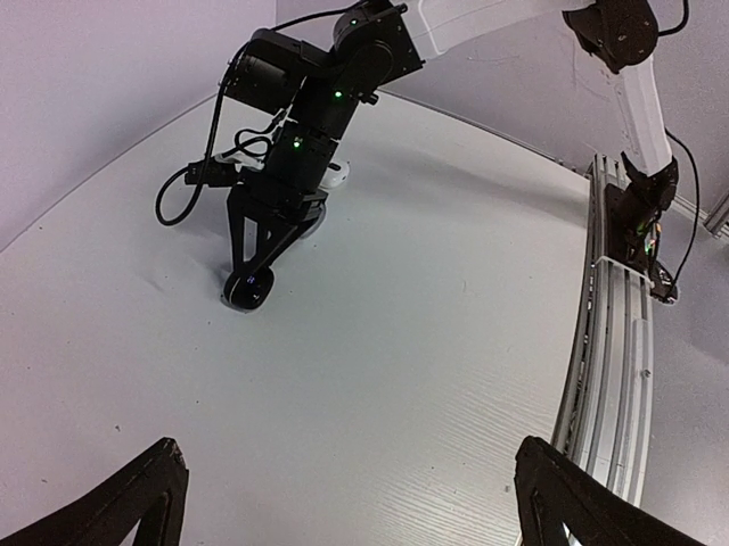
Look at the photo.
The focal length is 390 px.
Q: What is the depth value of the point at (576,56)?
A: 54.3 cm
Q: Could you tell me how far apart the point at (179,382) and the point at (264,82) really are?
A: 28.2 cm
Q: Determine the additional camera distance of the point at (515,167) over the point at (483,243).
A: 12.4 cm
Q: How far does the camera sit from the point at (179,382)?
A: 32.8 cm
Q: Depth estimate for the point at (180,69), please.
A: 59.7 cm
